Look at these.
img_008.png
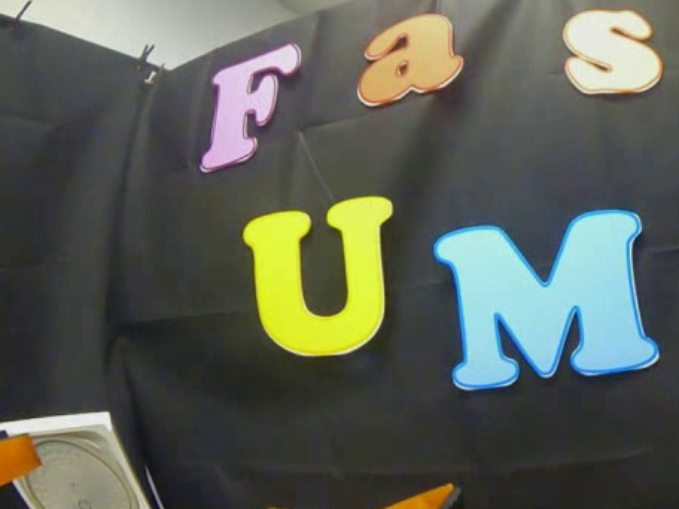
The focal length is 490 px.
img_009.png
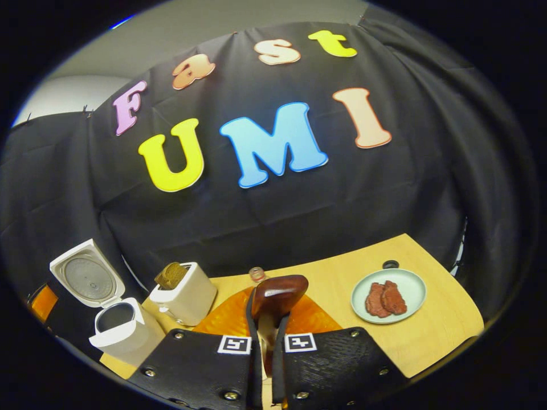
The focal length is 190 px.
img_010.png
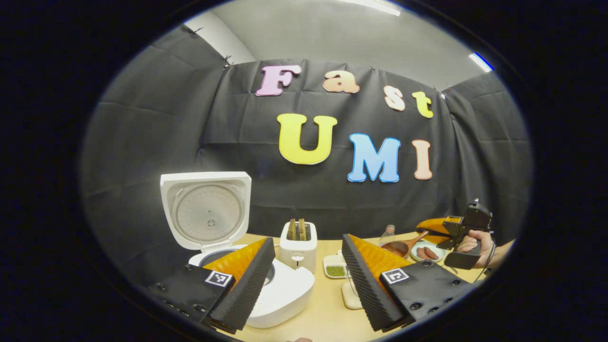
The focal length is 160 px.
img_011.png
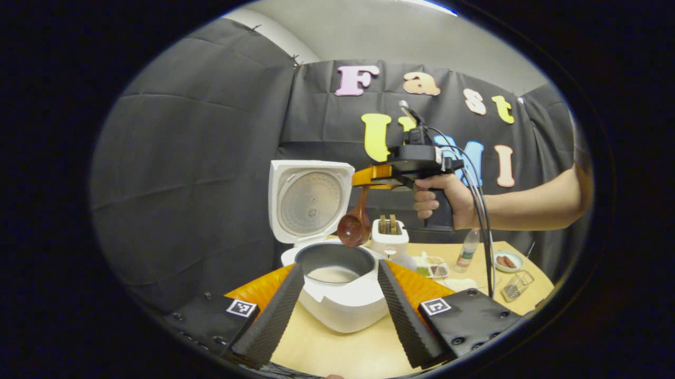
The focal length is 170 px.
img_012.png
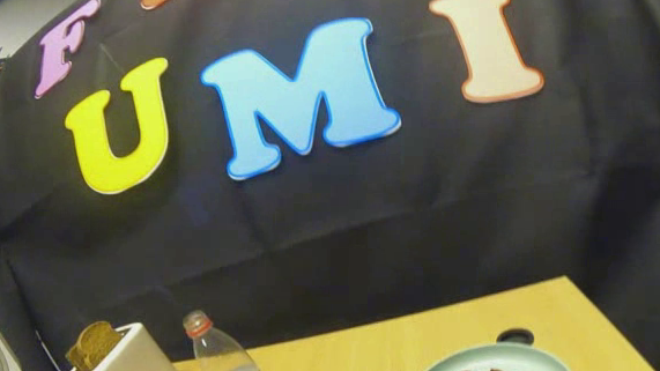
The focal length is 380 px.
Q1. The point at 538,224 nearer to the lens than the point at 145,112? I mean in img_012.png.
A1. Yes.

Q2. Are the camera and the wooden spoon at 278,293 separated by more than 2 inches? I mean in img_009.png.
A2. Yes.

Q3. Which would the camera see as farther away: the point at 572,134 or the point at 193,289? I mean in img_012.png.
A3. point at 193,289

